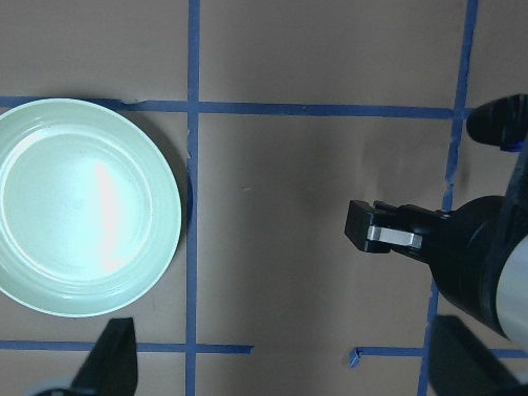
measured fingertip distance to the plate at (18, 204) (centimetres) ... 36
